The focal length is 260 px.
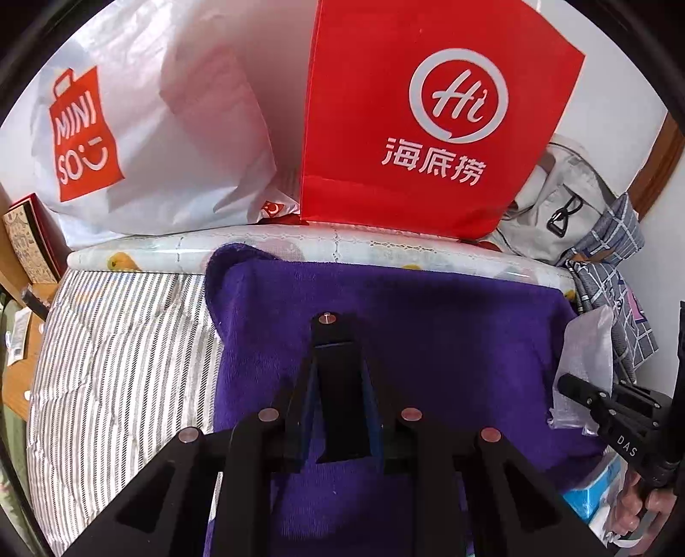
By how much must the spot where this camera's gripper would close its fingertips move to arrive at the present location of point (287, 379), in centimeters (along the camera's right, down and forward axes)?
(-3.0, 1.4, 2.0)

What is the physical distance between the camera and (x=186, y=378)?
159mm

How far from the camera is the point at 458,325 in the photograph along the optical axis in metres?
0.208

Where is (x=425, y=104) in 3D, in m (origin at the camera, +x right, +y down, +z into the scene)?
(0.065, -0.143, 0.148)

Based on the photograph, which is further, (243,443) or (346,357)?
(346,357)

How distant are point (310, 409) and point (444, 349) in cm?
14.7

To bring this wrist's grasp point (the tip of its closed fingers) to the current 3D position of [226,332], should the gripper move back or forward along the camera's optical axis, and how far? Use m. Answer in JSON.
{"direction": "forward", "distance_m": 0.019}

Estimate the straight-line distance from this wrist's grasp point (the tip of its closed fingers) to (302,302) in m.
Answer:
0.066

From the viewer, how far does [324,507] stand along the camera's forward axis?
0.411 ft

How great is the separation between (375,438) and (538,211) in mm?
330

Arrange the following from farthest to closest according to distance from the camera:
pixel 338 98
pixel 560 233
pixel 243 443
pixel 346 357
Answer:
pixel 560 233 > pixel 338 98 > pixel 346 357 > pixel 243 443

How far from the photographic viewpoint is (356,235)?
0.204 meters

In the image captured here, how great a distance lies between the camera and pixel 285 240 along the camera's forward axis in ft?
0.620

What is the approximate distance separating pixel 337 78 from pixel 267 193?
12.8 centimetres

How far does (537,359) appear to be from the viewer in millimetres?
201

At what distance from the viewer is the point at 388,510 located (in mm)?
127

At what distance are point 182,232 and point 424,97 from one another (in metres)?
0.214

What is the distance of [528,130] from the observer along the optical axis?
0.151 m

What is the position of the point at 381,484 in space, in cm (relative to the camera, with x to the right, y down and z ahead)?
(2.8, 12.0, 13.7)

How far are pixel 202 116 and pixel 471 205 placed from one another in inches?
9.71

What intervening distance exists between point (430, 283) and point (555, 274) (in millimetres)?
192

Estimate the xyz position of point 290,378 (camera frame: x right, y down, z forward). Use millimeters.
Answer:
(-29, 48, 152)

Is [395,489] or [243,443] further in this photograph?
[395,489]

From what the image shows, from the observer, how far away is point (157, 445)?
5.06 inches

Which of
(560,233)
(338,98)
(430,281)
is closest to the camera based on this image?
(338,98)

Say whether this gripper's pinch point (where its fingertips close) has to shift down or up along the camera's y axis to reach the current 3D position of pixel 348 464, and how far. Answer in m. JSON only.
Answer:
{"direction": "down", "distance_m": 0.070}
